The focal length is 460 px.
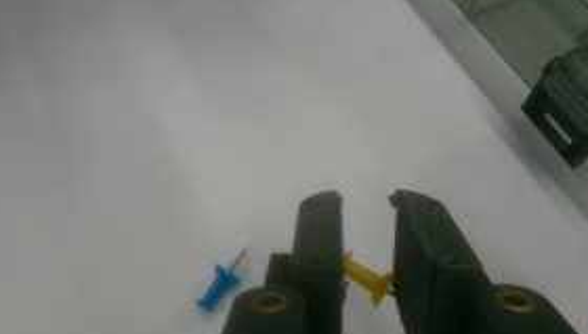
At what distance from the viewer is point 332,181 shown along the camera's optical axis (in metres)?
0.151

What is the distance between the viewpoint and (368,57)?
0.173 m

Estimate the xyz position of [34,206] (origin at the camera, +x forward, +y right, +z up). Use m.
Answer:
(0.157, -0.086, -0.014)

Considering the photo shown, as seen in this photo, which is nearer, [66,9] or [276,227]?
[276,227]

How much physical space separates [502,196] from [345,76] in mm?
70

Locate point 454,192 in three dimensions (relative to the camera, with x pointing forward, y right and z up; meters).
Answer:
(0.145, 0.052, -0.008)

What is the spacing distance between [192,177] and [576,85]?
12.1 centimetres

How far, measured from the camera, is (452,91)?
0.533 ft

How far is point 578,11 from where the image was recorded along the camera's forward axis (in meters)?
0.121

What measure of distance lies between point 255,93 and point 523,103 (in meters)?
0.093

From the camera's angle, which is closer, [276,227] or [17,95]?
[276,227]

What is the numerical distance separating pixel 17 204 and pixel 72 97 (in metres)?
0.044

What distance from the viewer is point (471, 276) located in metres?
0.065

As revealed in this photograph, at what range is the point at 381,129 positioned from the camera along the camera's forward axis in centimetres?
15.8

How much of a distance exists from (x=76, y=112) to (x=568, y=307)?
0.176m

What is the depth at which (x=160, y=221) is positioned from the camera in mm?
150

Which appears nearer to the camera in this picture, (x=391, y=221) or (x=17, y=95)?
(x=391, y=221)

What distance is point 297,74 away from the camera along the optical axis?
172 millimetres

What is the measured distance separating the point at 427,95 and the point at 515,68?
0.032 meters

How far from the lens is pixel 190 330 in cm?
13.4

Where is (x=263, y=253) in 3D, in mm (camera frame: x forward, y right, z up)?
(142, -9, -27)

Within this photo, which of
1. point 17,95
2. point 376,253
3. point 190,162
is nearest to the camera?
point 376,253

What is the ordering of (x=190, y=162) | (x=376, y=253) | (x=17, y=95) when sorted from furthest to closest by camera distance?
1. (x=17, y=95)
2. (x=190, y=162)
3. (x=376, y=253)
